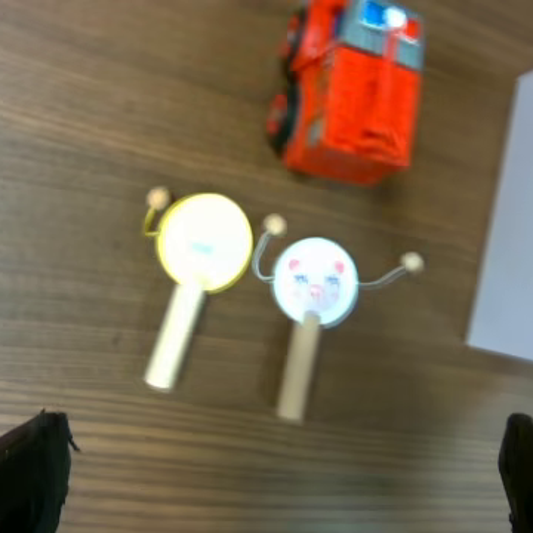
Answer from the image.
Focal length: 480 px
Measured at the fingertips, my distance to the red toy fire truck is 6.3 inches.
